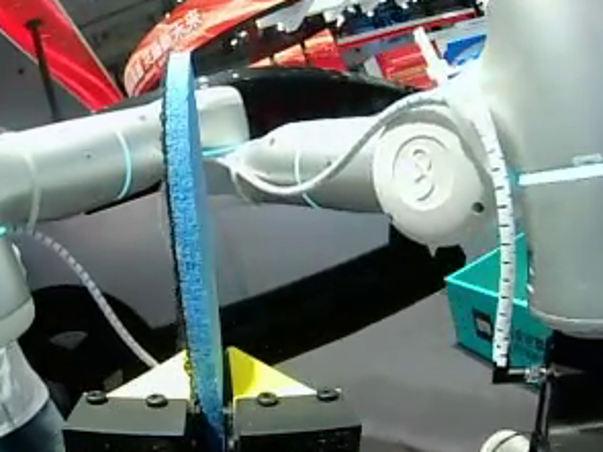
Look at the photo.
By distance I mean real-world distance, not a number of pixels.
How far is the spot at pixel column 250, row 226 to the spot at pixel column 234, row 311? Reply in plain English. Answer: In the real scene, the spot at pixel column 250, row 226 and the spot at pixel column 234, row 311 are separated by 56 cm, point to point.
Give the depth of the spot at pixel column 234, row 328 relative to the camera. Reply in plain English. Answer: The spot at pixel column 234, row 328 has a depth from the camera of 270 cm.
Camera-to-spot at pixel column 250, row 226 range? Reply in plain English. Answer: The spot at pixel column 250, row 226 lies at roughly 263 cm from the camera.
